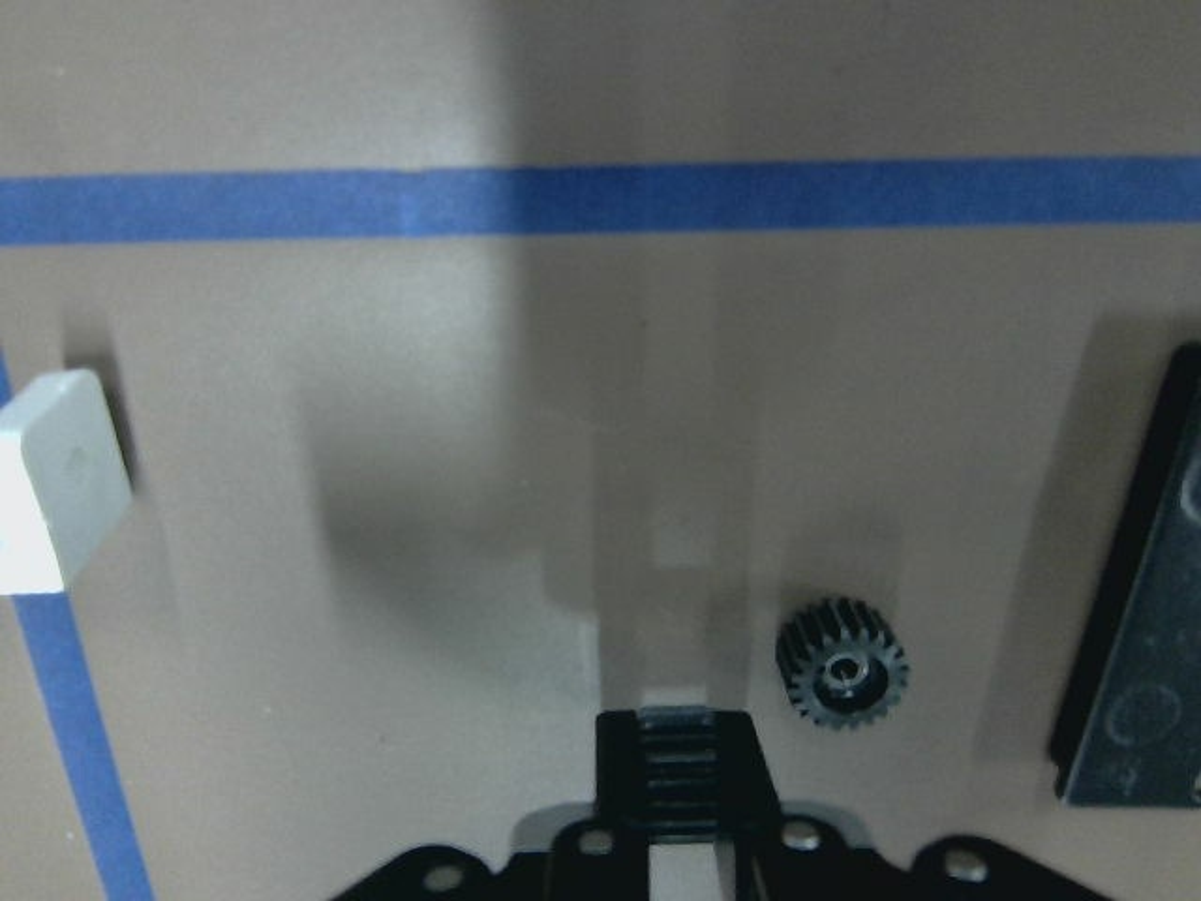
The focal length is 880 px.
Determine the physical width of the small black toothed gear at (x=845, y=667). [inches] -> ~0.9 inches
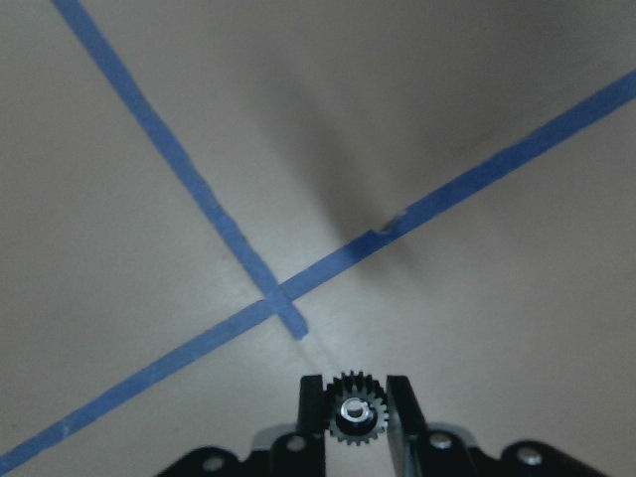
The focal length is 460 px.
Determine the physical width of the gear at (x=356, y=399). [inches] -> ~0.7 inches
